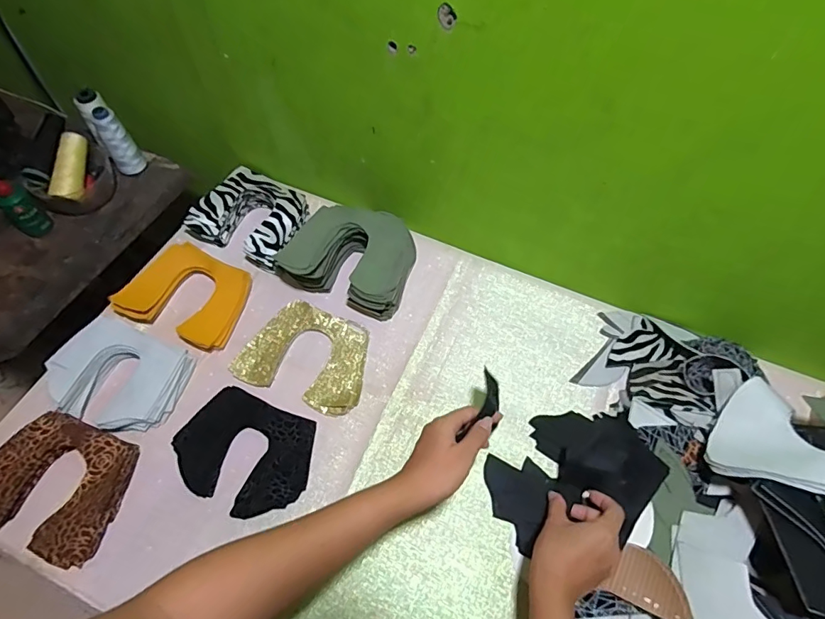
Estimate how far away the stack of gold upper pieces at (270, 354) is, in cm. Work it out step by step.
Opposite edges: (237, 355), (358, 403)
Actual size ≈ 17.6 cm
Size in the image = √((358 - 237)² + (403 - 355)²) = 130 px
Focal length ≈ 470 px
Distance = focal length × actual size / size in the image = 470 × 17.6 / 130 = 63.6 cm
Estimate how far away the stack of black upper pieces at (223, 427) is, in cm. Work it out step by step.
Opposite edges: (178, 430), (306, 488)
Actual size ≈ 16.7 cm
Size in the image = √((306 - 178)² + (488 - 430)²) = 141 px
Distance = focal length × actual size / size in the image = 470 × 16.7 / 141 = 55.7 cm
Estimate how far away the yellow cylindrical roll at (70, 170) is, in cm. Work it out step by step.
Opposite edges: (78, 133), (64, 199)
Actual size ≈ 10.5 cm
Size in the image = √((78 - 64)² + (199 - 133)²) = 67 px
Distance = focal length × actual size / size in the image = 470 × 10.5 / 67 = 73.7 cm
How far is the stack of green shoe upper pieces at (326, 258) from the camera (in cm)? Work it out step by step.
Opposite edges: (275, 255), (399, 303)
Actual size ≈ 19.3 cm
Size in the image = √((399 - 275)² + (303 - 255)²) = 133 px
Distance = focal length × actual size / size in the image = 470 × 19.3 / 133 = 68.2 cm
